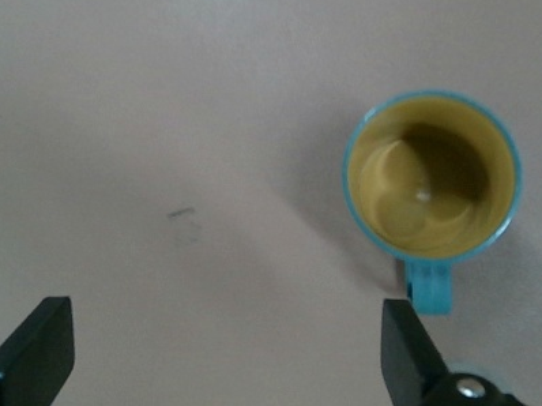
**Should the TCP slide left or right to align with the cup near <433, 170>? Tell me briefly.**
Right, no doubt.

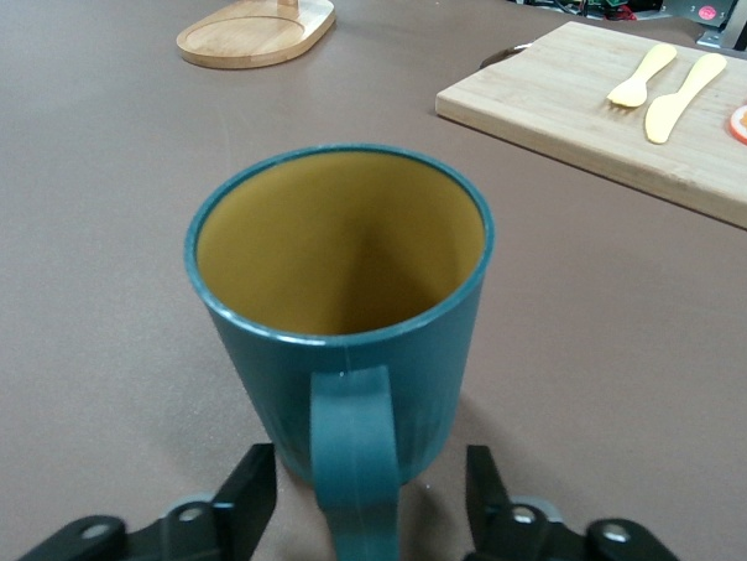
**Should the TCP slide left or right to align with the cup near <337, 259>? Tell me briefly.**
Left, no doubt.

